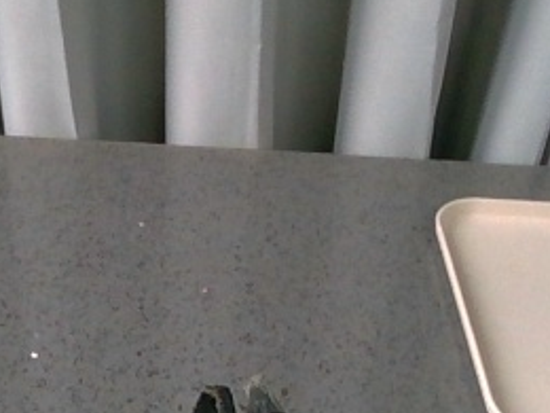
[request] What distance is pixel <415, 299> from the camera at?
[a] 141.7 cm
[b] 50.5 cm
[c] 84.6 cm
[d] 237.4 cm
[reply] [b] 50.5 cm
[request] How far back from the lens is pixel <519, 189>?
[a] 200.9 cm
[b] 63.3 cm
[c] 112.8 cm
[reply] [b] 63.3 cm
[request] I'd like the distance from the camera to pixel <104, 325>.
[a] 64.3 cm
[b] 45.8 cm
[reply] [b] 45.8 cm
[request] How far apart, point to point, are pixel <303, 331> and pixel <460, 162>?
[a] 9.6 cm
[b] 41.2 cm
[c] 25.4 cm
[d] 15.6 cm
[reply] [c] 25.4 cm
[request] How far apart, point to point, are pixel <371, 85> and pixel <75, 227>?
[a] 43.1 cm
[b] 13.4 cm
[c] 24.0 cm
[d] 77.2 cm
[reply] [c] 24.0 cm
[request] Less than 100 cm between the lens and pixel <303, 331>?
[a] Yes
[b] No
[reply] [a] Yes
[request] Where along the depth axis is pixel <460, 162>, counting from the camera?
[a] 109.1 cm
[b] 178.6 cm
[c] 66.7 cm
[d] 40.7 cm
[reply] [c] 66.7 cm
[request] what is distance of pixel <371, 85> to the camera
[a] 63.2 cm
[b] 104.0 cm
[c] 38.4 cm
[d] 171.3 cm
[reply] [a] 63.2 cm
